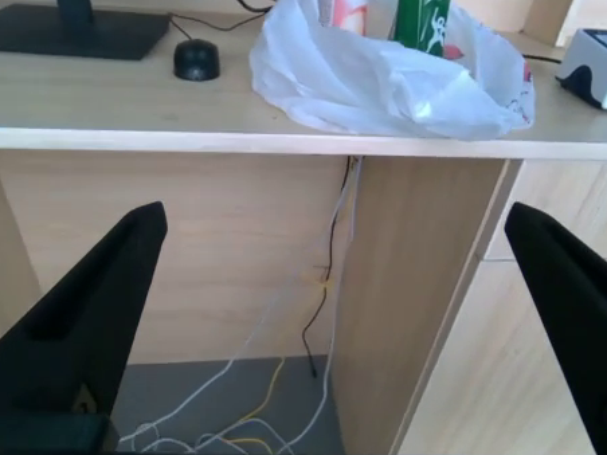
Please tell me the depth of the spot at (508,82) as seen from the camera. 44.7 cm
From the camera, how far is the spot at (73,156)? 85.9 cm
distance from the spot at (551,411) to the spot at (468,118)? 67.1 cm
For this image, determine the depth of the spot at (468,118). 32.2 cm
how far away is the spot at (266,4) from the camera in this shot 76.2 cm
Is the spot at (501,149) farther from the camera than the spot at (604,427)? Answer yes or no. yes
